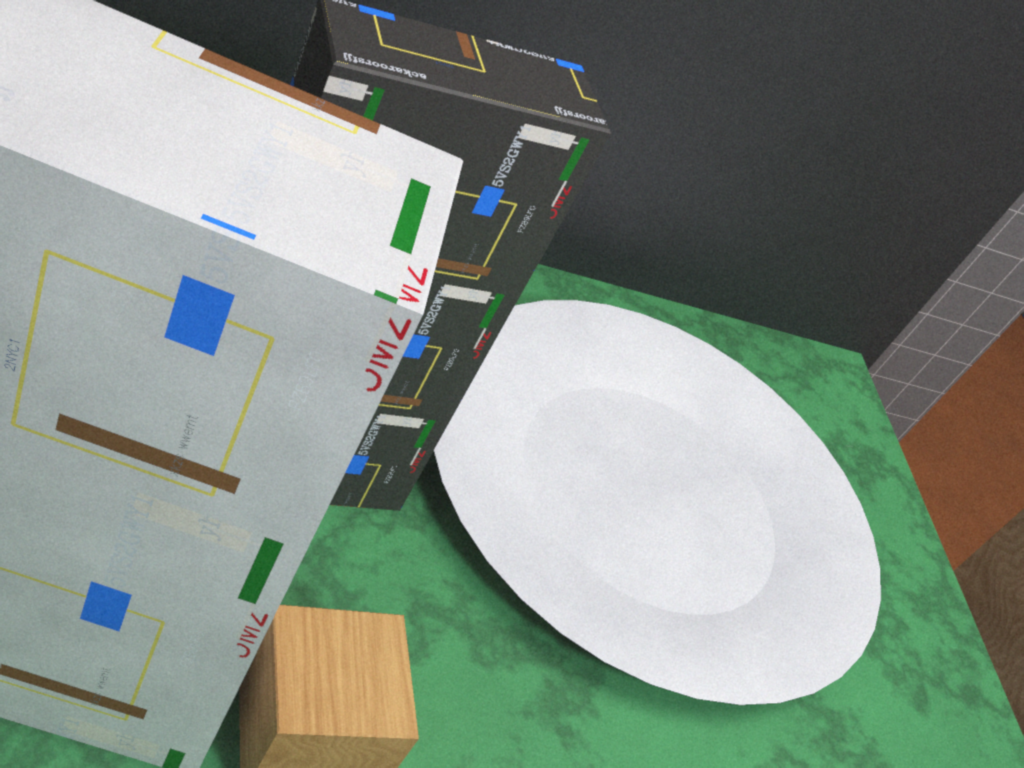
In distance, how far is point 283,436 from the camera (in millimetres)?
248

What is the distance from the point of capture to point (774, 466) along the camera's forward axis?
0.546 m

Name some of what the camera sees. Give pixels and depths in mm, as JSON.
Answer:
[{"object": "block", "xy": [328, 692], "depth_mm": 335}]

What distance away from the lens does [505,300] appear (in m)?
0.374

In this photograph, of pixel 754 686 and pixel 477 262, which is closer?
pixel 477 262

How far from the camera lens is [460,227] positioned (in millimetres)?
347

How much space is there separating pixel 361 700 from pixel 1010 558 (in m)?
0.625

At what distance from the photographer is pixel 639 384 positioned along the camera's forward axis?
55.3cm

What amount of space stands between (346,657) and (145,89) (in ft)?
0.589

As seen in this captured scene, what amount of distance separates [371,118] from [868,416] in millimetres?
396

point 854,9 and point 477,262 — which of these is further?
point 854,9

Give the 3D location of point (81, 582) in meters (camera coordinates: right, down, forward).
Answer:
(-0.106, 0.049, 0.288)

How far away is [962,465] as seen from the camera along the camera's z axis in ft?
6.094

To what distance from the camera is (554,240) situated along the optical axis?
587 mm

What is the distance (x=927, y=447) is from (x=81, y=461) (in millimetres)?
1762

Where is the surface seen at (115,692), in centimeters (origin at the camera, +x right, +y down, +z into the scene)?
(-10.8, 8.4, 31.9)

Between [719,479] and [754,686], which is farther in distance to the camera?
[719,479]

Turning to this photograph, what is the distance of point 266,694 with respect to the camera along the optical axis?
338mm
